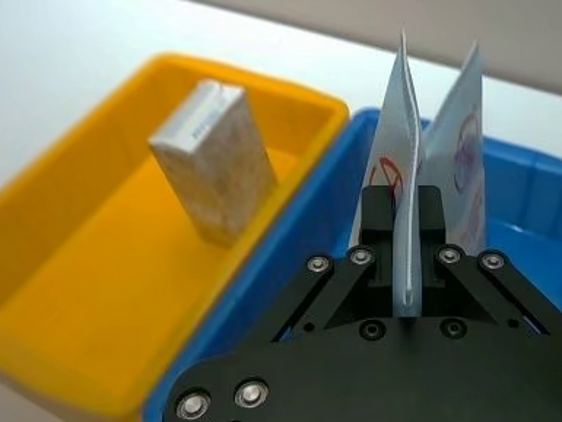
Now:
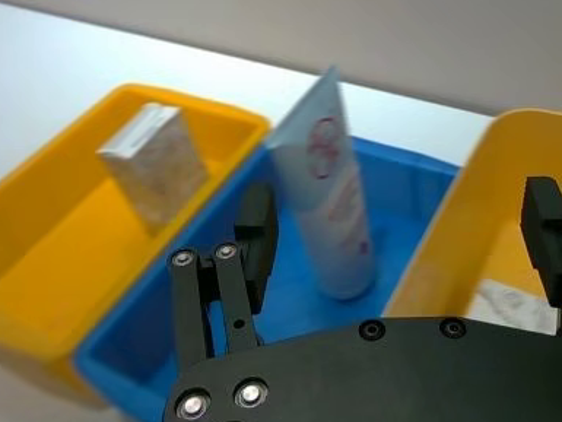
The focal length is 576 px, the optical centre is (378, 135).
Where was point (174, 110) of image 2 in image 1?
[237, 90]
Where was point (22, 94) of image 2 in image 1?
[30, 60]
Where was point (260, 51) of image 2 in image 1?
[308, 18]
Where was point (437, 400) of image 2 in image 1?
on the gripper
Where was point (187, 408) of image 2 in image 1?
on the gripper
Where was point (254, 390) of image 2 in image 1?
on the gripper
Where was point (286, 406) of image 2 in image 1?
on the gripper
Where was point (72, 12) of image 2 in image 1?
out of view
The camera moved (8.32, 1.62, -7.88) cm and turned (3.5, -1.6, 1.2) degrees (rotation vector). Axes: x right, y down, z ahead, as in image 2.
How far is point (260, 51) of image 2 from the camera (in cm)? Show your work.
In image 1: (308, 18)
Lens distortion: small
Corrected for the turn = (308, 18) rotated by (-3.5, 1.6, -1.2) degrees = (323, 56)
Disparity in x = 323 - 260 = 63 px
Pixels from centre = 323 - 378 = -55 px
Depth = (focal length * move right - pixels from centre * move ahead) / disparity = (576 * 8.32 - (-55) * (-7.88)) / 63 = (4792.32 - 433.4) / 63 = 4358.92 / 63 = 69.2 cm
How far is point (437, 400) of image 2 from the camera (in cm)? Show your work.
In image 1: it moves with the camera, so can't triangulate
Depth ~ 10.9 cm
